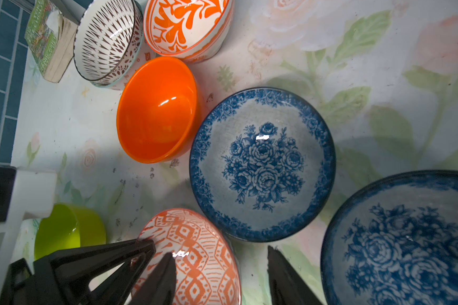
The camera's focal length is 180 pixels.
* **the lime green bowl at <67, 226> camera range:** 11.2 inches.
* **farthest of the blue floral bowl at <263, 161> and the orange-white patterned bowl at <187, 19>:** The orange-white patterned bowl.
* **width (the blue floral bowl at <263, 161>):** 4.4 inches.
